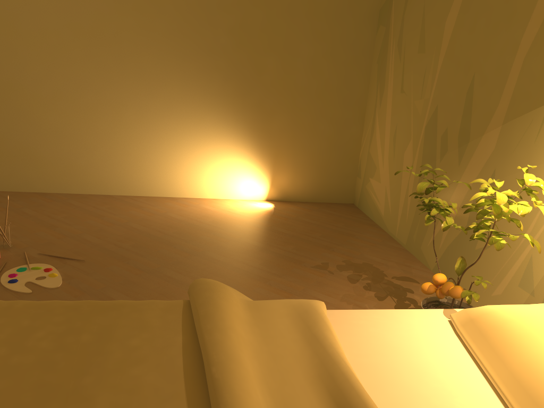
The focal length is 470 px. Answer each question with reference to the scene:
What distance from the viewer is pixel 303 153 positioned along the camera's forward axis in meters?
4.46

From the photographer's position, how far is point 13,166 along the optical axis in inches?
160

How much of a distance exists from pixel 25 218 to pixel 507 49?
3.37 meters

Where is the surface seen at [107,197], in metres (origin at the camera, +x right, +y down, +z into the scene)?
(-1.46, -0.06, 4.20)

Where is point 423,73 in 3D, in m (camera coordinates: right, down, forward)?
(1.09, -0.93, 3.37)

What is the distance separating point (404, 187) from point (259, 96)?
5.04 feet

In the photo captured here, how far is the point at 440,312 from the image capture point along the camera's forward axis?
5.83ft

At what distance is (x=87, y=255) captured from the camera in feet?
9.67

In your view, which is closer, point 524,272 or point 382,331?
point 382,331

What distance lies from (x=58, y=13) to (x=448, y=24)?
2.98 m

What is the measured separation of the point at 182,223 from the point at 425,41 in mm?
2246

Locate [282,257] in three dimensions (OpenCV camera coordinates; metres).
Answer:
(0.07, 0.36, 3.18)

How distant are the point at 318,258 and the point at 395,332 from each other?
5.28 feet

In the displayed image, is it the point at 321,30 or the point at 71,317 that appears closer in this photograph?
the point at 71,317

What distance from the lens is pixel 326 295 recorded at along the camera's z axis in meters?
2.70

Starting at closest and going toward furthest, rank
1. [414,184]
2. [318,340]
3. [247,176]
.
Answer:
[318,340] < [414,184] < [247,176]

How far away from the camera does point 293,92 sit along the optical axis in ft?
14.1

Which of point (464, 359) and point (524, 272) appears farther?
point (524, 272)

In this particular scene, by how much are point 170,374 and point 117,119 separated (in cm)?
329

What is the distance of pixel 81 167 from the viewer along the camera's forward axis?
4.16 metres

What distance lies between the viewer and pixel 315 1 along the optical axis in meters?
4.09

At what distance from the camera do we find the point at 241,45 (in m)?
4.10

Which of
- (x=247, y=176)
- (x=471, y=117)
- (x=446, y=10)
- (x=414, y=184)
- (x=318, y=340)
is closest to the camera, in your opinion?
(x=318, y=340)
